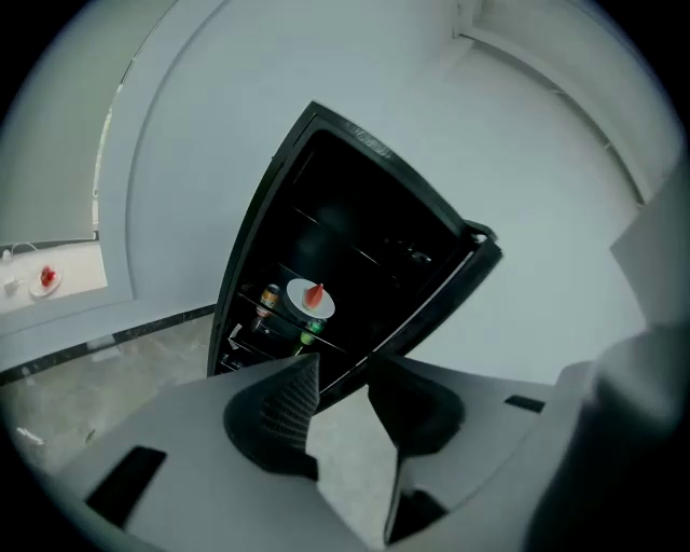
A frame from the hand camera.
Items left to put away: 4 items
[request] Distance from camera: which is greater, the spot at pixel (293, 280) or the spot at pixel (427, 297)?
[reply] spot at pixel (293, 280)
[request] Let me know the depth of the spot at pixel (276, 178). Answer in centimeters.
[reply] 22.1
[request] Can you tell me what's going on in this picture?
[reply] A fisheye view past a two-fingered gripper shows an open black mini fridge holding a white plate with a red item on it, along with some bottles or cans, against a pale wall.
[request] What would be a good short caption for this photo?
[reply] Gripper facing an open black mini fridge
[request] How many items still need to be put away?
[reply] There are 4 items left to put away.
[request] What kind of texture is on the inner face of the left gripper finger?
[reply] Fine ridges in a grid-like pattern
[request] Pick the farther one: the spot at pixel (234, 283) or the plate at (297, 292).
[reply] plate at (297, 292)
